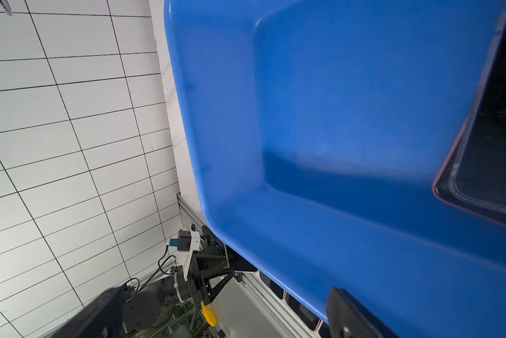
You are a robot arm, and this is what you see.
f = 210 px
1. Say how far the tool tip is from the storage box at (340, 104). Tell me briefly.
23.2 centimeters, roughly.
